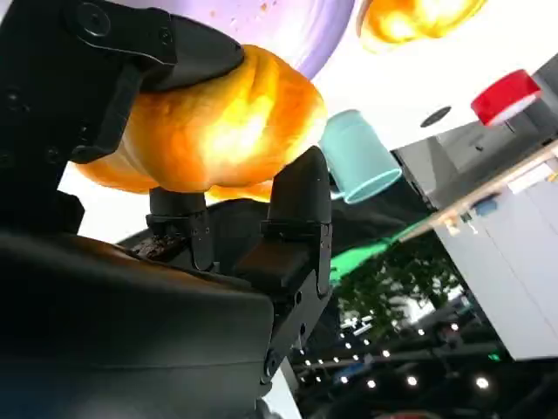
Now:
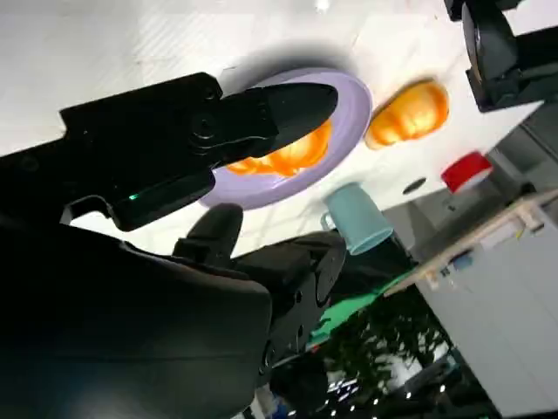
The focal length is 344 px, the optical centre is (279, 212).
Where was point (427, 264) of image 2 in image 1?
[447, 210]
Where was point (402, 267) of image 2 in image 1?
[418, 213]
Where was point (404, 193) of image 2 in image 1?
[422, 126]
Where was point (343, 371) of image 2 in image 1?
[357, 311]
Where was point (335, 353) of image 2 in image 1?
[348, 295]
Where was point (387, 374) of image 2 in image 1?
[400, 313]
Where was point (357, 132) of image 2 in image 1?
[343, 19]
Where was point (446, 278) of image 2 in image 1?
[467, 224]
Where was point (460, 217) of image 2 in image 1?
[488, 159]
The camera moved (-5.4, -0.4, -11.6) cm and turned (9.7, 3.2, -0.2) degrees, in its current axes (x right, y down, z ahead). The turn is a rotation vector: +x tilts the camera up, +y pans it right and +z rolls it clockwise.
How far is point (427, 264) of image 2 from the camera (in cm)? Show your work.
In image 1: (447, 210)
Lens distortion: small
Corrected for the turn = (447, 210) rotated by (-9.7, -3.2, 0.2) degrees = (426, 269)
Shift in y = 269 − 264 = 5 px, too small to triangulate
Depth by eye ≈ 185.9 cm
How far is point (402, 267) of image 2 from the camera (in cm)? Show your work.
In image 1: (418, 213)
Lens distortion: small
Corrected for the turn = (418, 213) rotated by (-9.7, -3.2, 0.2) degrees = (398, 272)
Shift in y = 272 − 267 = 5 px, too small to triangulate
Depth by eye ≈ 116.7 cm
